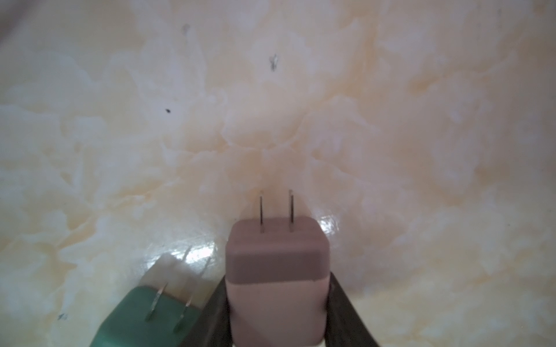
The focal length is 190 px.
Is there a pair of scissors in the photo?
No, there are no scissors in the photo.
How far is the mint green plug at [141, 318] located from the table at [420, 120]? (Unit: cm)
Around 15.4 cm.
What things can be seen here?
A pinkish plug, a green plug, dark gripper fingers and a shiny marbled surface are in view.
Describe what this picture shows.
A pinkish two-pronged plug sits between dark gripper fingers above a cream marbled surface, with a green plug to its lower left.
